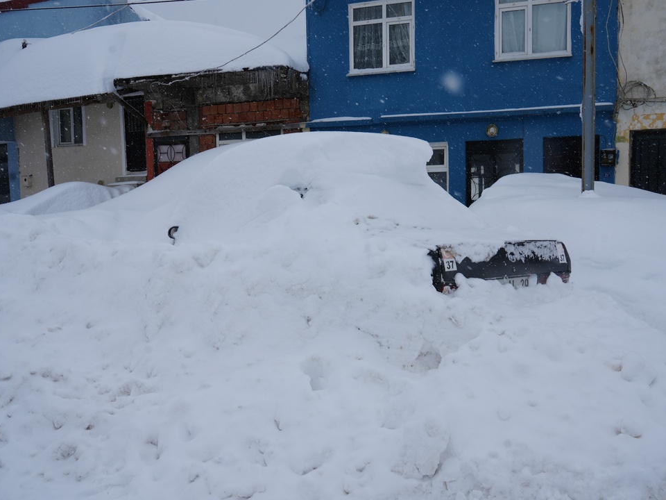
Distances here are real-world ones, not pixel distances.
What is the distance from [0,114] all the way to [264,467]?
15292mm

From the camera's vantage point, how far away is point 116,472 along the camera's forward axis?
2934 millimetres

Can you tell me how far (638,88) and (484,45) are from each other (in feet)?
10.5

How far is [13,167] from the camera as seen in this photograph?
17786 millimetres

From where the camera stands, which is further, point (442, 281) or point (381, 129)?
point (381, 129)

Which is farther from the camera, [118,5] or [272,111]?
[118,5]

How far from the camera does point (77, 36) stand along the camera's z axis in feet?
46.8

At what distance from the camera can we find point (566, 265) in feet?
13.8

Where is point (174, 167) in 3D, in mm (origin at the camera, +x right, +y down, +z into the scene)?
(-2490, -1294, 9127)

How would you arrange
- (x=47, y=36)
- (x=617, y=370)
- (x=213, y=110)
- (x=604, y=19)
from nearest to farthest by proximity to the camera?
(x=617, y=370), (x=604, y=19), (x=213, y=110), (x=47, y=36)

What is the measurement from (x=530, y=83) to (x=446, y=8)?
2470 mm

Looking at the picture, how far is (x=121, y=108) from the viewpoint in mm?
15920

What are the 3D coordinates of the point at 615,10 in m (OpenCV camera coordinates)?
(5.68, -4.80, 11.33)

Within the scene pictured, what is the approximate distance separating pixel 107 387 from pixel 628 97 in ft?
37.0

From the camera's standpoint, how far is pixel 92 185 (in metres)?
11.3

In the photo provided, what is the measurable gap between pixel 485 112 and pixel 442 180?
1.72 meters

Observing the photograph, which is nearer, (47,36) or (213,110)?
(213,110)

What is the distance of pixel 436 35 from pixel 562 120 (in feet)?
10.7

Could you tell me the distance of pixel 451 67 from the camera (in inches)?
485

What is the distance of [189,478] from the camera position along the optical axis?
9.22 ft

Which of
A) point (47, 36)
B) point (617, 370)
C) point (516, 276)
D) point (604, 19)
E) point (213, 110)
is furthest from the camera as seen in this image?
point (47, 36)

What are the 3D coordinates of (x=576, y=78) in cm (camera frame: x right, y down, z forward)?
(496, -349, 1154)

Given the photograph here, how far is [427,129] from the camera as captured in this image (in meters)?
12.7
